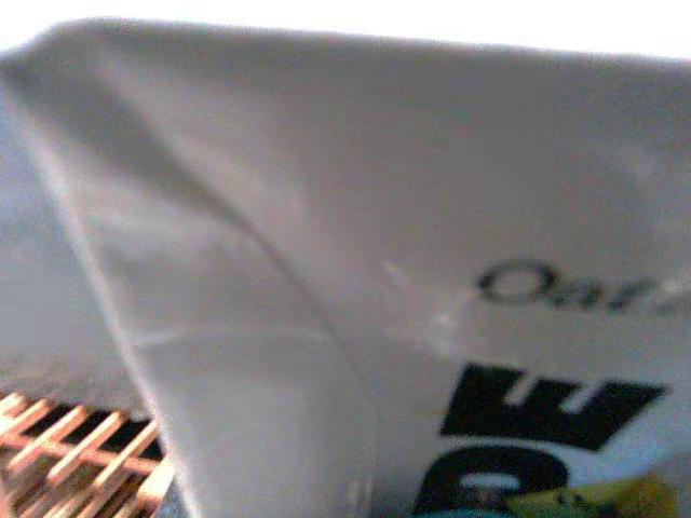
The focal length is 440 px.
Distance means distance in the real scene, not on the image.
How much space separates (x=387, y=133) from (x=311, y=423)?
0.043 m

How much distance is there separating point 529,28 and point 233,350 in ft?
0.209

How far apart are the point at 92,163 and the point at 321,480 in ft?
0.206

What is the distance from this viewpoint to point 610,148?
5.6 centimetres

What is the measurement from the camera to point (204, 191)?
6.9cm

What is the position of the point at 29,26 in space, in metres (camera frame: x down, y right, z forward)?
(-0.037, -0.051, 0.070)

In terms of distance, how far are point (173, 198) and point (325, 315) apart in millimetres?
32

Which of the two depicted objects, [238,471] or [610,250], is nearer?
[610,250]

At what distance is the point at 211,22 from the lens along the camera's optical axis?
0.218 feet

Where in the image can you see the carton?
[433, 271]

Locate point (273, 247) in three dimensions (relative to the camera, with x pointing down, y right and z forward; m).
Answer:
(-0.002, -0.011, 0.065)

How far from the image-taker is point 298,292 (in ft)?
0.209

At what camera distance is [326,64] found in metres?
0.062

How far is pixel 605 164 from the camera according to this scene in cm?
5.6

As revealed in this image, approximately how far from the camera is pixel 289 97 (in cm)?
6.4

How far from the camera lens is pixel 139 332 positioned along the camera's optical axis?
0.232ft
